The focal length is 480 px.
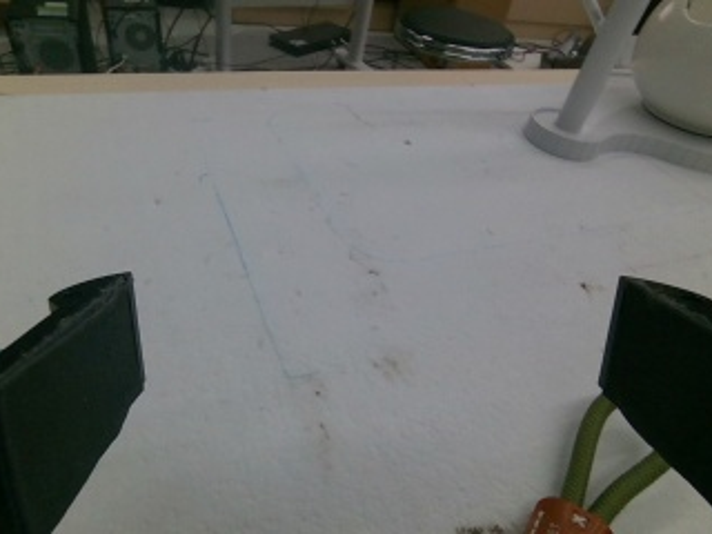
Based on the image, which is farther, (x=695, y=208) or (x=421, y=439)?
(x=695, y=208)

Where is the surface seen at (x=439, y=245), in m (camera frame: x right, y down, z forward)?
(0.045, -0.012, 0.268)

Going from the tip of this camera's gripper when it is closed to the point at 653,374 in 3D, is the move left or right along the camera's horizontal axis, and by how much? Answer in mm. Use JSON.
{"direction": "right", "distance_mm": 49}

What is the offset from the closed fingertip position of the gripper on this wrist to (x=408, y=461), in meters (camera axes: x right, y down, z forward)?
(0.017, 0.062, 0.060)

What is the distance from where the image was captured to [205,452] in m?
0.162

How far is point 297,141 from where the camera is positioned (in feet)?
1.066

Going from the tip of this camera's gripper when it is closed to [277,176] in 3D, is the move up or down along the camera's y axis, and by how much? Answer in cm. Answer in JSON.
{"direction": "up", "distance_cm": 6.2}

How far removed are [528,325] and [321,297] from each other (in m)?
0.100

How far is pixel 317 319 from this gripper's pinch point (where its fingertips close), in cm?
10.4

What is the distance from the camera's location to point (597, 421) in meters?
0.191

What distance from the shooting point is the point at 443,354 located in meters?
0.213

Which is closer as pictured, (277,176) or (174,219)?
(174,219)

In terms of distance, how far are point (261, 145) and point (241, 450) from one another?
0.207m

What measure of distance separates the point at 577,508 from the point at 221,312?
0.150 m

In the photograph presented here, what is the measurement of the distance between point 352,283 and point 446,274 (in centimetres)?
5.1

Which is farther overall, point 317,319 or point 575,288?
point 575,288

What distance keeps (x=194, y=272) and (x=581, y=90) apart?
0.306 metres

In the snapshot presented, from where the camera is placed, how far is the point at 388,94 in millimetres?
407

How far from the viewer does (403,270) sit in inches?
9.80

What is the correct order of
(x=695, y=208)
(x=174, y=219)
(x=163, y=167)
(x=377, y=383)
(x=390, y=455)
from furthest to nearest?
(x=695, y=208)
(x=163, y=167)
(x=174, y=219)
(x=377, y=383)
(x=390, y=455)

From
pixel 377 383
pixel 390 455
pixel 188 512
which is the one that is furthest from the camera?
pixel 377 383

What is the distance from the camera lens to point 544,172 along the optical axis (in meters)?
0.353

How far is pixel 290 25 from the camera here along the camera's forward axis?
229.5 centimetres

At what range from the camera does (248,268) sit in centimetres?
23.0

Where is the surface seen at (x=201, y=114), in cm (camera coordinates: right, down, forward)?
(-10.8, -10.6, 33.0)

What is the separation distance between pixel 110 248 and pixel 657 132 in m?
0.417

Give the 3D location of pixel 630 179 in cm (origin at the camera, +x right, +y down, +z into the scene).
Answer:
(20.1, -6.5, 36.8)
